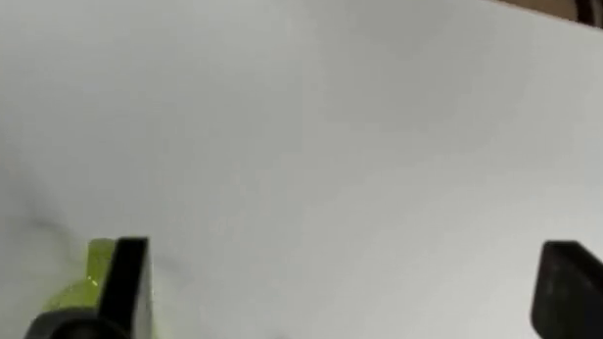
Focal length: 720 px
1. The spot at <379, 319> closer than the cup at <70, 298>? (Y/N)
N
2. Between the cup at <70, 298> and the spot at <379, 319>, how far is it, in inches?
approximately 8.5 in
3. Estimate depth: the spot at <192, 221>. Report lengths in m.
approximately 0.478 m
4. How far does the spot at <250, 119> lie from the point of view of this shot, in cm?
approximately 48.0 cm
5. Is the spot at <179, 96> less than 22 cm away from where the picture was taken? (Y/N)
N
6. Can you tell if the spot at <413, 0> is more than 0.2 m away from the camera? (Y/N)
Y
